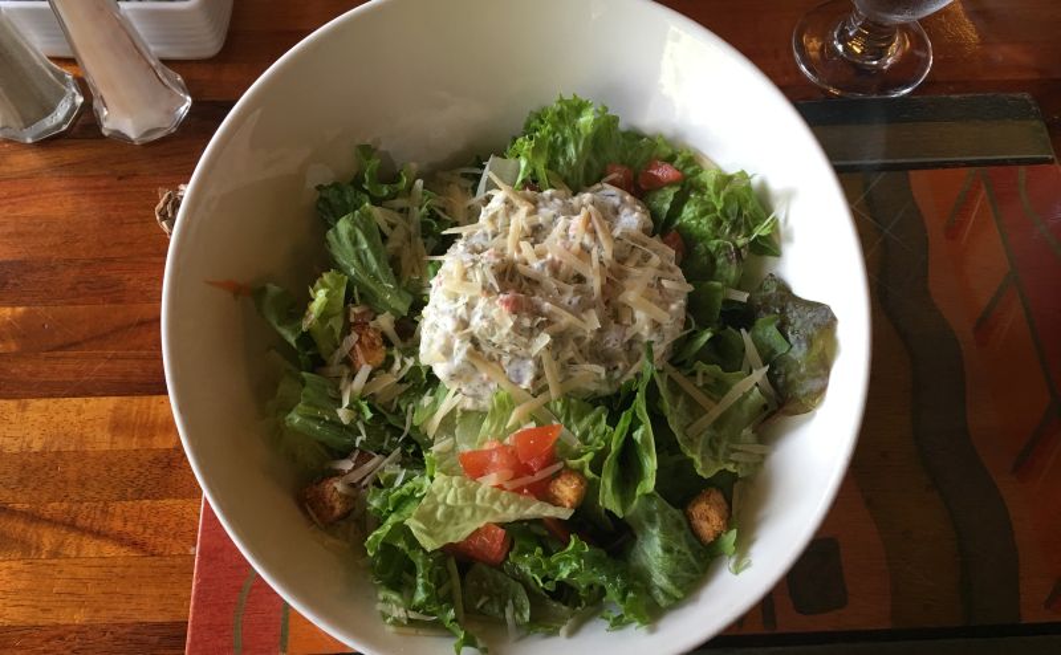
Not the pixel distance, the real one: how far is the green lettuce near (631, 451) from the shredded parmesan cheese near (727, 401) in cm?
4.3 cm
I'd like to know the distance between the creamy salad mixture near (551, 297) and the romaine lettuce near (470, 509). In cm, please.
8.5 cm
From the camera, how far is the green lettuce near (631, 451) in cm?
45.4 cm
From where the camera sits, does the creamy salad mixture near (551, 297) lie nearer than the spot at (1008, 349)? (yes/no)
yes
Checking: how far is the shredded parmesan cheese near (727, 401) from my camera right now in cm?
46.2 cm
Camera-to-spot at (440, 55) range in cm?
50.3 cm
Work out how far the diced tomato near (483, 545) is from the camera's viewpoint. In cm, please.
45.2 cm
